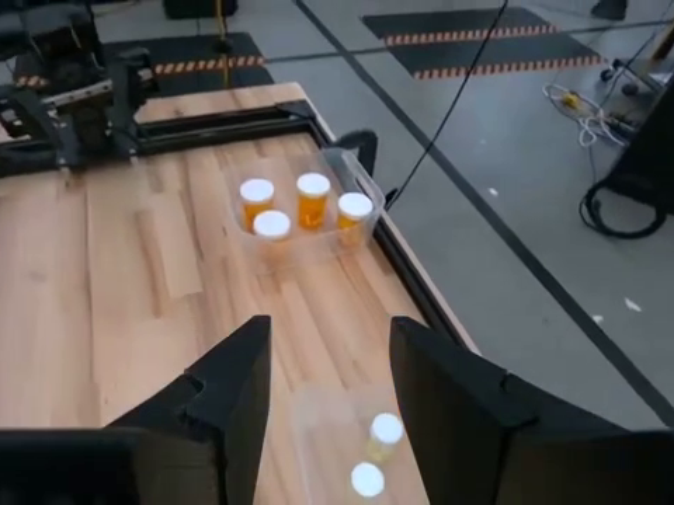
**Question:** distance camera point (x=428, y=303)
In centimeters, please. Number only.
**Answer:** 58.8

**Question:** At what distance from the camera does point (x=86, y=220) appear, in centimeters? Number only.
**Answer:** 62.4

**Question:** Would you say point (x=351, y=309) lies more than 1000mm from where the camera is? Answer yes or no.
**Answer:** no

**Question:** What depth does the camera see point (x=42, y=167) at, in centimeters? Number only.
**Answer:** 67.9

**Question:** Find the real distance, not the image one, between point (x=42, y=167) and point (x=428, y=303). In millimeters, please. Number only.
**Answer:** 614

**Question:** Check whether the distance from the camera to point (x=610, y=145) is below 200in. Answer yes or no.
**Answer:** yes

